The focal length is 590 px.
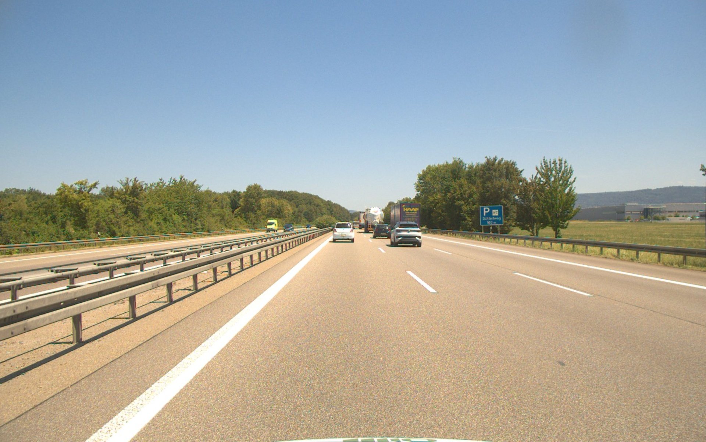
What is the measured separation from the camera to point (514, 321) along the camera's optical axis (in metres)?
9.59

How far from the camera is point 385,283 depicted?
15120mm

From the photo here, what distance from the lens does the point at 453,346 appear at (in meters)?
7.43

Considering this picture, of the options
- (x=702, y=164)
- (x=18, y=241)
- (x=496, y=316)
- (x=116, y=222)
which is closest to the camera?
(x=496, y=316)

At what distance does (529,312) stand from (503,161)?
221 ft

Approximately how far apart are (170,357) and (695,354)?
6.30 meters

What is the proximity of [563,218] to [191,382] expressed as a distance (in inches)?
2129

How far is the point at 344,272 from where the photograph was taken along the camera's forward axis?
1849 cm

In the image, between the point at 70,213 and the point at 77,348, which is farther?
the point at 70,213

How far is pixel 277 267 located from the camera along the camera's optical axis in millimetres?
20042

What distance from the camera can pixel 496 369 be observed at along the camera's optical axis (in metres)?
6.31

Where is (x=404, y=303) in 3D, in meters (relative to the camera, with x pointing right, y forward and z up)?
(0.88, 11.46, -1.58)

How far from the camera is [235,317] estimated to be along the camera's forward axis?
9.49 meters

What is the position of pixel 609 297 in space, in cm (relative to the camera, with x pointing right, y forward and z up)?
(542, 1283, -165)

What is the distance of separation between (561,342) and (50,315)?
6123 millimetres

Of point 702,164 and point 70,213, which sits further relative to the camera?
point 70,213

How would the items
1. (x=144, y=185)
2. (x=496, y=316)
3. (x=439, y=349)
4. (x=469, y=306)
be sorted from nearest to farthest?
(x=439, y=349) → (x=496, y=316) → (x=469, y=306) → (x=144, y=185)

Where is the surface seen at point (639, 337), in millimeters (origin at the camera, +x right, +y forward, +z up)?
(3919, 8284, -1590)

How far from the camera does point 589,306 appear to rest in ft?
37.5

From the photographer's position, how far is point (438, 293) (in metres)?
13.1

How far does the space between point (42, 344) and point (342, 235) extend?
36895mm

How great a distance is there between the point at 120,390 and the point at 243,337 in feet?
8.45

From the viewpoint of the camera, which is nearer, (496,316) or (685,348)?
(685,348)
